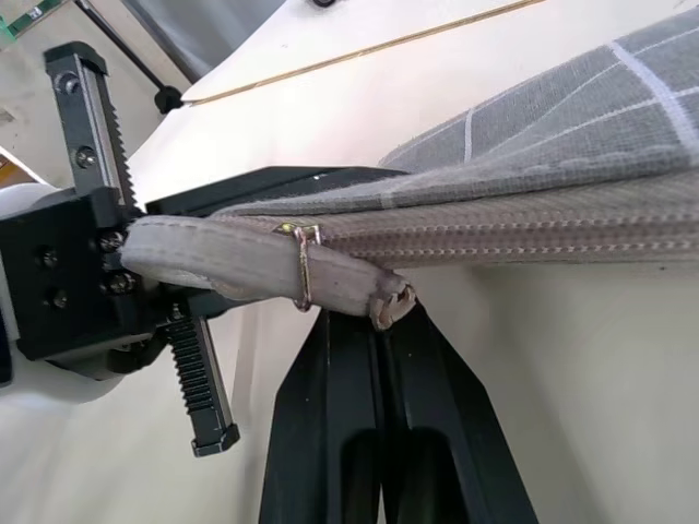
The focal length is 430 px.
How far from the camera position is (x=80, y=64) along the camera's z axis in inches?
4.22

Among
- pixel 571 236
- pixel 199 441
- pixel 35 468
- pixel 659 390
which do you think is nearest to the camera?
pixel 571 236

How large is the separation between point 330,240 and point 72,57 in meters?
0.086

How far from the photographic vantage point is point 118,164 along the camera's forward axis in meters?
0.110

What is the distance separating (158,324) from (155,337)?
0.026 m

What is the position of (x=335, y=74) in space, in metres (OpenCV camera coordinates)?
(-0.005, -0.142, 0.333)

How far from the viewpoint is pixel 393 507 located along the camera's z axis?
0.066 m

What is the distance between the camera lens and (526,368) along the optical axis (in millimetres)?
104

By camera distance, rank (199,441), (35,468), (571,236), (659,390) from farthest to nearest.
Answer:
(35,468) → (199,441) → (659,390) → (571,236)

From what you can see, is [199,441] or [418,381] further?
[199,441]

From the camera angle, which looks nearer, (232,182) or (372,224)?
(372,224)

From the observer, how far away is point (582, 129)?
0.246 feet

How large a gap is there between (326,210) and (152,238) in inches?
1.15

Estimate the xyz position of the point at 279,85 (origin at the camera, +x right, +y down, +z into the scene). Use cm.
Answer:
(-5.9, -16.0, 40.0)

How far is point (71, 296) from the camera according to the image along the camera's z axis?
0.308 feet

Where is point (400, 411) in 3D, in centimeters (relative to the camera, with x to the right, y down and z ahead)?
(0.8, 2.2, 6.2)

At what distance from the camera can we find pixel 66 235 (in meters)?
0.094

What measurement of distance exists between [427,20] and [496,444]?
309 millimetres

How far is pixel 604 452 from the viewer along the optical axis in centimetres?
8.4

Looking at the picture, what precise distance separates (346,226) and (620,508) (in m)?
0.071

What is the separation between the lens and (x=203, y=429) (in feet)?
0.421

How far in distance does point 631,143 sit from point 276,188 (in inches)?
2.76

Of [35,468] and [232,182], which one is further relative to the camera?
[35,468]
